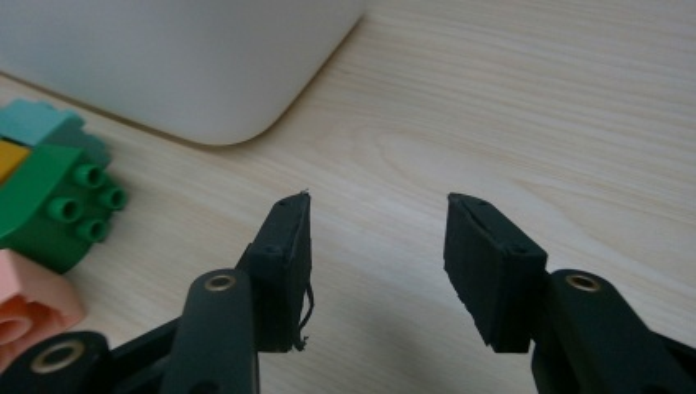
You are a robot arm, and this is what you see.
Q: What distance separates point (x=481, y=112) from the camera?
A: 19.0 cm
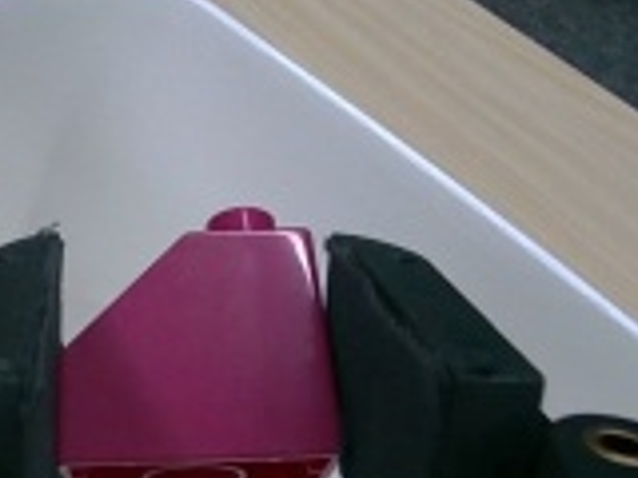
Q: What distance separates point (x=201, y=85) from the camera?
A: 19.5 cm
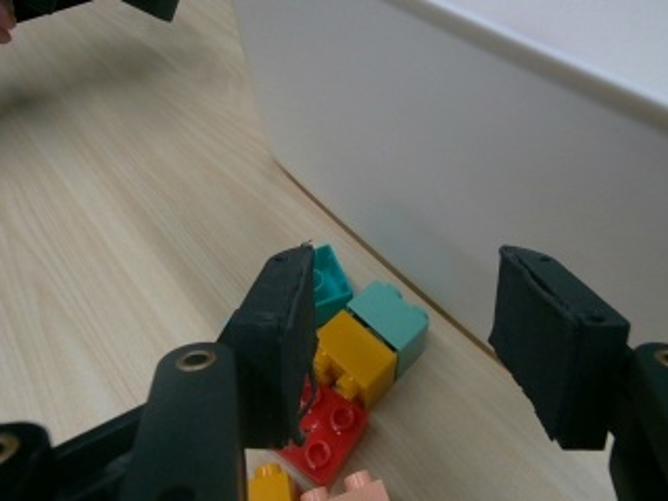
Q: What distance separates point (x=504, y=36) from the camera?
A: 10.4 cm
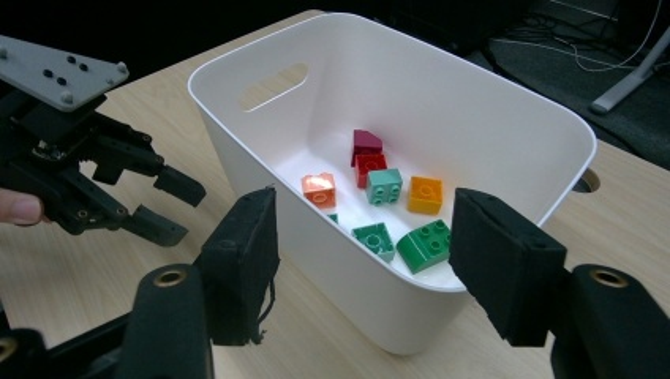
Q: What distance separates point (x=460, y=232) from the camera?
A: 9.2 cm
